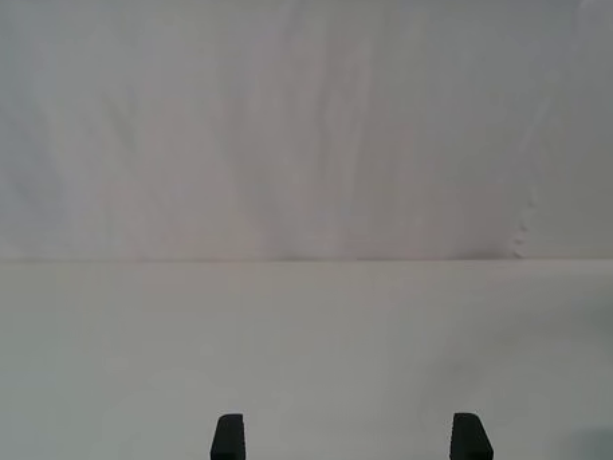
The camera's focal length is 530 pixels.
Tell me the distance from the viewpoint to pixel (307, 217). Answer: 23.2 in.
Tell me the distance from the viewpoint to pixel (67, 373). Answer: 16.3 in.
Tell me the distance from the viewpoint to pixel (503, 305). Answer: 20.8 in.
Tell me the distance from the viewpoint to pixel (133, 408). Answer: 14.9 in.
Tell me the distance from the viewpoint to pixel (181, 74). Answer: 20.3 in.
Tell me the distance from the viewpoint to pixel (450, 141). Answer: 22.1 in.
